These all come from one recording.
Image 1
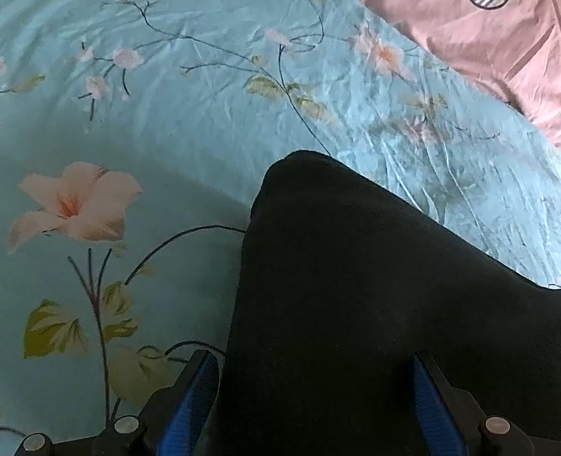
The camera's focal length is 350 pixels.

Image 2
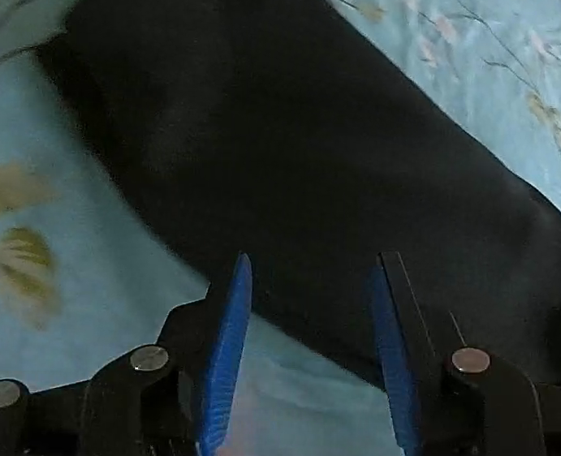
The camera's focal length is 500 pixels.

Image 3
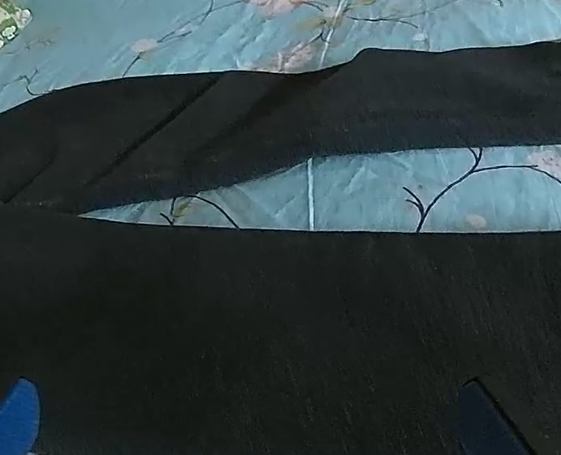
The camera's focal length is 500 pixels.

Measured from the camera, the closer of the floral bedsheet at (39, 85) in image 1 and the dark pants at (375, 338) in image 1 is the dark pants.
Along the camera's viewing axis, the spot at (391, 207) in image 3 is twenty-three centimetres out.
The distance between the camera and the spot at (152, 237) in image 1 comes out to sixteen centimetres.
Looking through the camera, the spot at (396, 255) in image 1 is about thirteen centimetres away.
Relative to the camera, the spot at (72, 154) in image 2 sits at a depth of sixteen centimetres.
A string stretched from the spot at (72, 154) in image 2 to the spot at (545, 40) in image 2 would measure forty-nine centimetres.
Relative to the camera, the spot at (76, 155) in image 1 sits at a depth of seventeen centimetres.
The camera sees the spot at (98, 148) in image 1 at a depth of eighteen centimetres.
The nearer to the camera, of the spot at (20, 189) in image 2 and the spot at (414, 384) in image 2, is the spot at (414, 384) in image 2.
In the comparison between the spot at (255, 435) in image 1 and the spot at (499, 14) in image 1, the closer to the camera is the spot at (255, 435) in image 1.
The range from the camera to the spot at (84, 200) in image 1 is sixteen centimetres.
